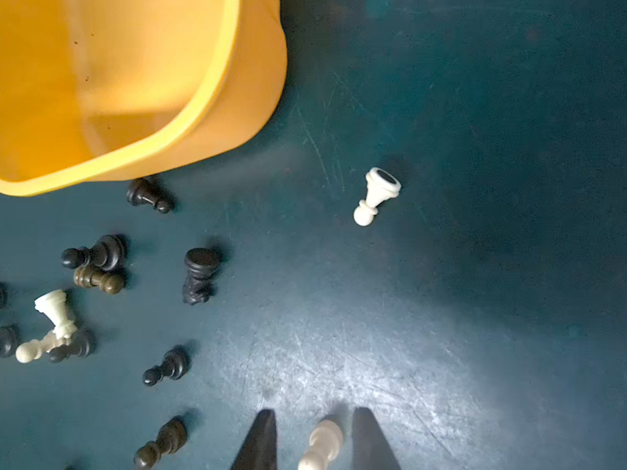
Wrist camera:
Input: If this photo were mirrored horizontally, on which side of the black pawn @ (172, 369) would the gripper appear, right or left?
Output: left
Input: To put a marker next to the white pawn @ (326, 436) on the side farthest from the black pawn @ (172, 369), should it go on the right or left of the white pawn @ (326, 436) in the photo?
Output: right
